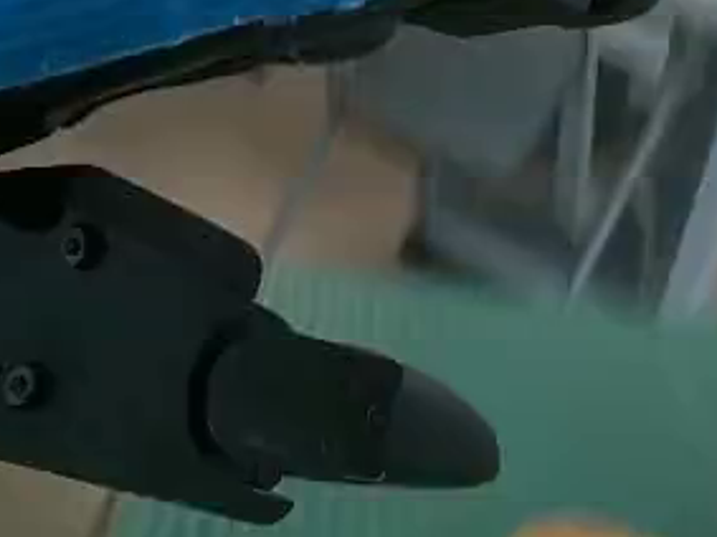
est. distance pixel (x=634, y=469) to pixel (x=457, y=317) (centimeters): 13.1
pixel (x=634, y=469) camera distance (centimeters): 44.0
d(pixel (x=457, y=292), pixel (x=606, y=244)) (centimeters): 76.8
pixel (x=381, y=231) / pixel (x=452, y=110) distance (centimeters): 28.3
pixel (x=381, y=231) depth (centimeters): 154.3
